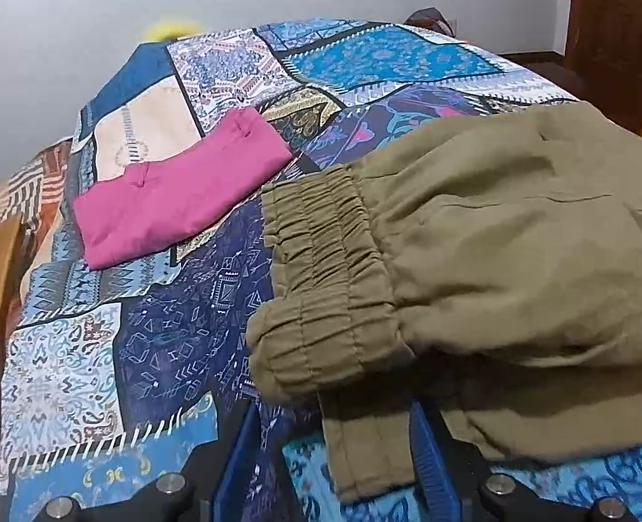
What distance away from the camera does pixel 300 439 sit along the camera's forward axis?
150mm

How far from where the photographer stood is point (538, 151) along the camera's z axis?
8.28 inches

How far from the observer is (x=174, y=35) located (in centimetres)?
122.0

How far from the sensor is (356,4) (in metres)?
1.402

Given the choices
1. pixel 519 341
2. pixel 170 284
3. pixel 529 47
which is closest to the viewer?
pixel 519 341

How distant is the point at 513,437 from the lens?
109mm

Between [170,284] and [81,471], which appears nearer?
[81,471]

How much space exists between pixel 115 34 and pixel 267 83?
3.346 ft

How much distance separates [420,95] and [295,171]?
6.23 inches

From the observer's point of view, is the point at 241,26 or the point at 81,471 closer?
the point at 81,471

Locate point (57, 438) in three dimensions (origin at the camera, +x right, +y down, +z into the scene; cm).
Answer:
(-19.9, 12.4, 22.0)

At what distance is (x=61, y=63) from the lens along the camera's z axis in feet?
3.526

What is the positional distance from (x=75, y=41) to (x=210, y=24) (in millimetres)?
517

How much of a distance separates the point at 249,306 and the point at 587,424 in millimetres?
184

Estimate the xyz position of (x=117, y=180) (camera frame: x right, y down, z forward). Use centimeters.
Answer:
(-27.2, -11.6, 46.9)

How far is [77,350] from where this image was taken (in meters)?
0.280

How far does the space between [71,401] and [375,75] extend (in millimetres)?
499

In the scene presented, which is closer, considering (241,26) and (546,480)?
(546,480)

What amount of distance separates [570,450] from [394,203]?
116mm

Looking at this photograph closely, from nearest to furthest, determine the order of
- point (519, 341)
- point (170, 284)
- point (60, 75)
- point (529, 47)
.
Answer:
point (519, 341)
point (170, 284)
point (60, 75)
point (529, 47)

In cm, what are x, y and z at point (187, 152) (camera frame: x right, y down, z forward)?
(-17.9, -15.0, 49.2)

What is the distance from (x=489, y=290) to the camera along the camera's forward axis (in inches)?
4.20

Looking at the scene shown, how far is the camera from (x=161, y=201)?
0.421 m
